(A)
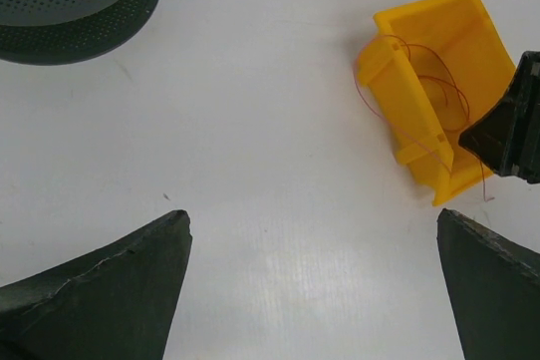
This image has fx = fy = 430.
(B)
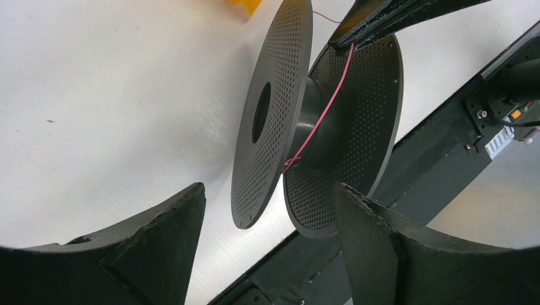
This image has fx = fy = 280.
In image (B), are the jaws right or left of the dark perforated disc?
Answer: Left
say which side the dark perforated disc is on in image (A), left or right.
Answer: Left
